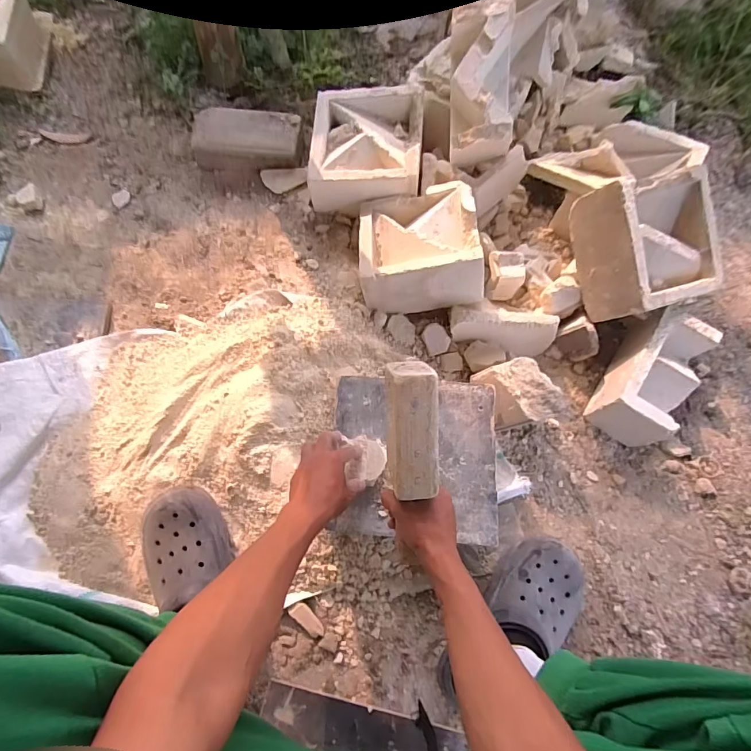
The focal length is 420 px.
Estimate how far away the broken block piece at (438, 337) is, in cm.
74.7
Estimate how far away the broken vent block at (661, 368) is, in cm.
69.7
